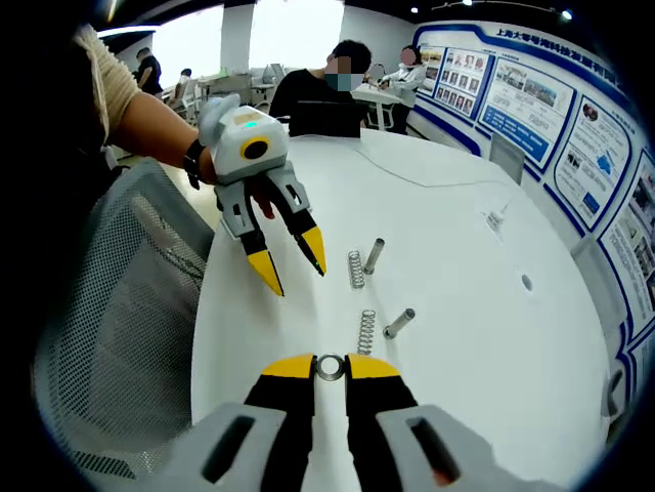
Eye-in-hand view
**For this photo, is pixel (218,197) or pixel (415,264) closer to the camera?**
pixel (218,197)

**At what distance from the camera does pixel (352,200) appear, in inches? Roughly is fine. Digits only.**
15

**Give me the depth of pixel (206,380). (in inches) Roughly is fine. Digits only.**
7

